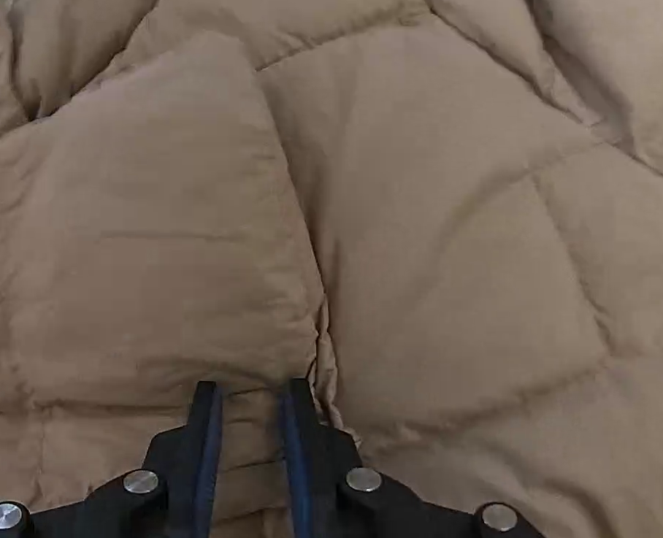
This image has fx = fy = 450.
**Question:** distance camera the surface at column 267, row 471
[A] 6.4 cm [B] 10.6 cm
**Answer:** [B] 10.6 cm

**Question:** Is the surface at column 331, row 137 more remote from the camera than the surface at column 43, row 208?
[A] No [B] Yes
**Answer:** [B] Yes

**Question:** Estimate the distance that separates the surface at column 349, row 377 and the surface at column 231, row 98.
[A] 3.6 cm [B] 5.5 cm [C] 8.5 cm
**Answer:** [C] 8.5 cm

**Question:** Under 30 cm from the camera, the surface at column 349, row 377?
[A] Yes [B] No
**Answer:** [A] Yes

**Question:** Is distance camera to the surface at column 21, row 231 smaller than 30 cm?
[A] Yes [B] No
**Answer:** [A] Yes

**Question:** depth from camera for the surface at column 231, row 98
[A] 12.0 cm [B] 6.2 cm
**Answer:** [A] 12.0 cm

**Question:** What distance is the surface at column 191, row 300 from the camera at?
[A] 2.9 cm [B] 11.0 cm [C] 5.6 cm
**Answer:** [B] 11.0 cm

